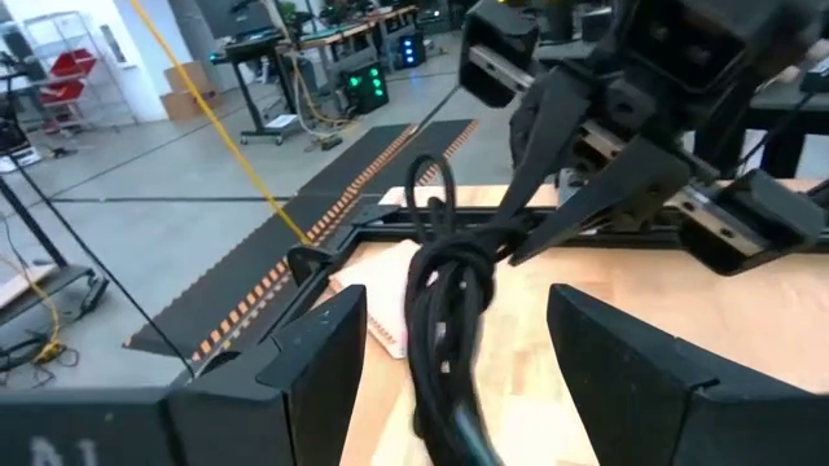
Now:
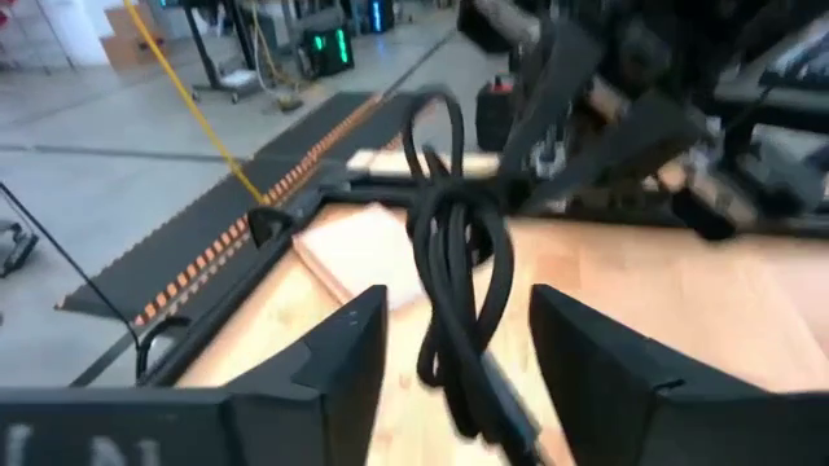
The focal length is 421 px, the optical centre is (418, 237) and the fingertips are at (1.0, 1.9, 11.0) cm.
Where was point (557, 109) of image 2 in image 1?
[550, 156]
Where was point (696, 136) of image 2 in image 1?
[686, 177]
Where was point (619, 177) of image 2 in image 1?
[619, 215]
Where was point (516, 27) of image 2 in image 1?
[511, 80]
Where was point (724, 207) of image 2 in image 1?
[728, 240]
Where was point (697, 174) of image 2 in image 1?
[696, 210]
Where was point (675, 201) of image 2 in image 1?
[682, 234]
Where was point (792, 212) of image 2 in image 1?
[801, 243]
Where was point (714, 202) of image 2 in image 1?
[718, 235]
